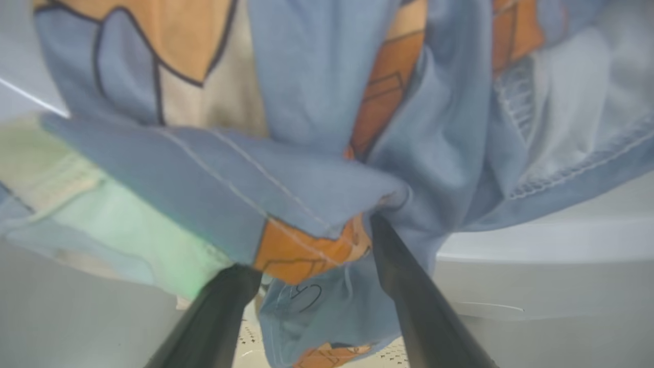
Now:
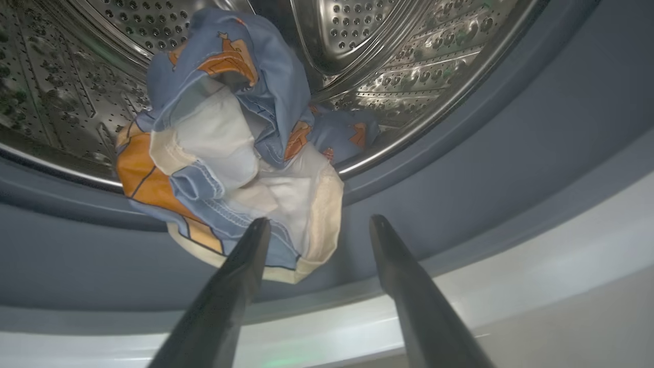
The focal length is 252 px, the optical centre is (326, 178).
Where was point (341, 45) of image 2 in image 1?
out of view
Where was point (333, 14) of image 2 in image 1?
out of view
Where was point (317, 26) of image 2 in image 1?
out of view
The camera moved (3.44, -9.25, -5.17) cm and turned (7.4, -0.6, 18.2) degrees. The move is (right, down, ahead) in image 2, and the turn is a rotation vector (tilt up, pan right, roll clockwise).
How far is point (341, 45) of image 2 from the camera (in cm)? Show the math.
Same point in image 1: out of view, so can't triangulate
Depth ~ 37.4 cm
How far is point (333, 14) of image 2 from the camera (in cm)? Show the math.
Same point in image 1: out of view, so can't triangulate
Depth ~ 34.3 cm
